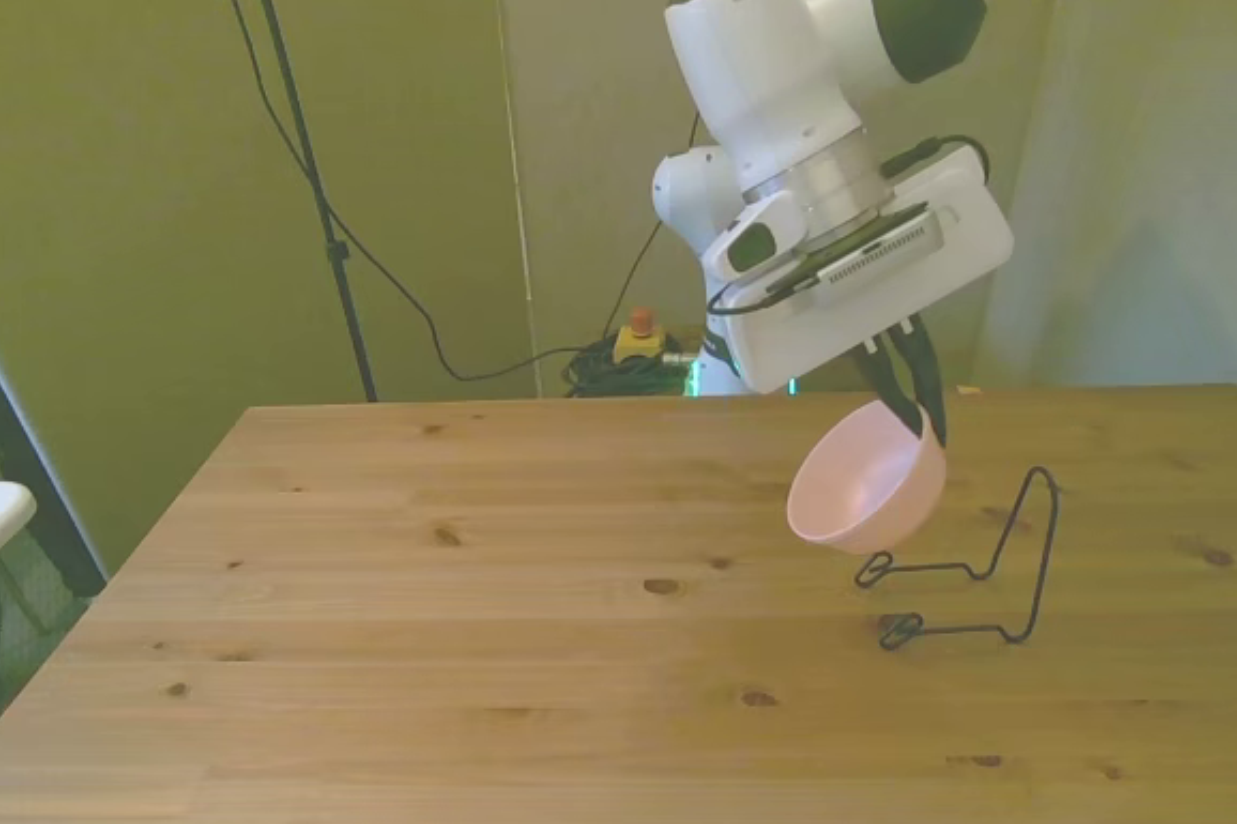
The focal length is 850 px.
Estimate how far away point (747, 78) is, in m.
0.504
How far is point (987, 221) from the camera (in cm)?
55.0
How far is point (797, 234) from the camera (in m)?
0.531
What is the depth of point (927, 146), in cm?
55.0
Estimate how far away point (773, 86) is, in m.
0.503
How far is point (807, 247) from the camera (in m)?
0.553
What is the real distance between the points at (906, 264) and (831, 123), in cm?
10.5
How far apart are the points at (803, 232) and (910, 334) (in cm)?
11.1
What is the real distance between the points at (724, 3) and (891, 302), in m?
0.212
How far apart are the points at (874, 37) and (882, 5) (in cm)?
1.8
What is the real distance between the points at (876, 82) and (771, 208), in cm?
12.5
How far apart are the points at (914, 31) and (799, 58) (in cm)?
8.8
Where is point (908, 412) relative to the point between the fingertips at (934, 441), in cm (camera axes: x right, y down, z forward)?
-2.4, -2.0, -1.7
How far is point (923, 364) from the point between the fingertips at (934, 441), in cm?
6.1
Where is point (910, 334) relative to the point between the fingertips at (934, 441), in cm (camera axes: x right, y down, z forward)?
-2.8, -7.2, -3.2
